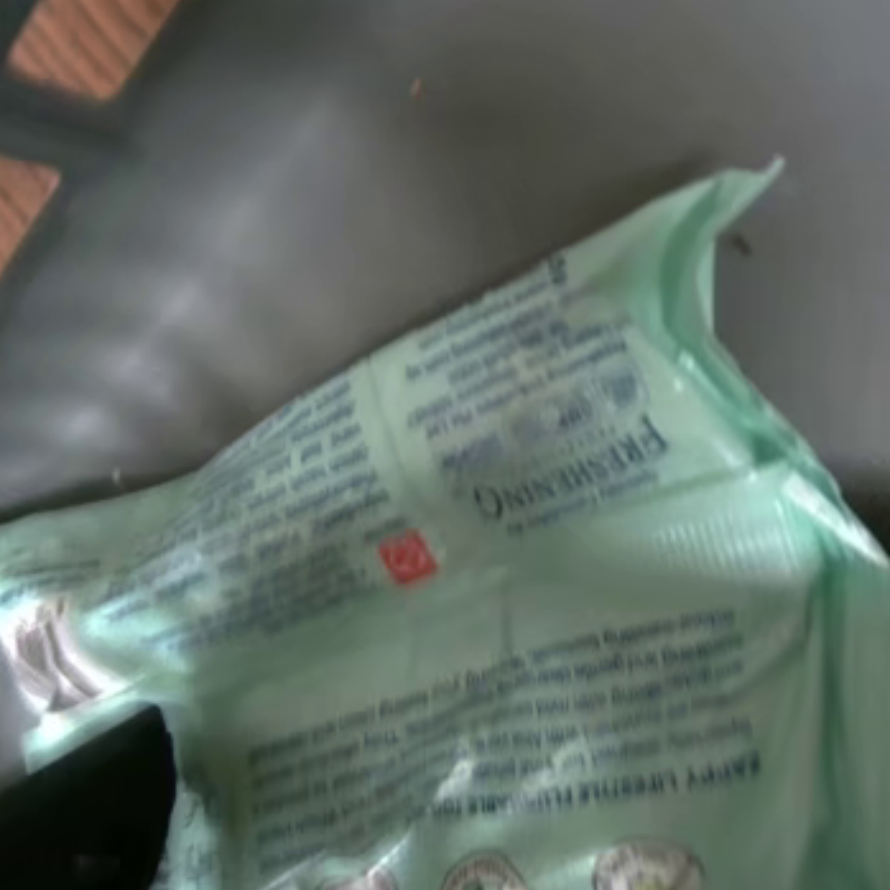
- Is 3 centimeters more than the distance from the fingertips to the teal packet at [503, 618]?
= Yep
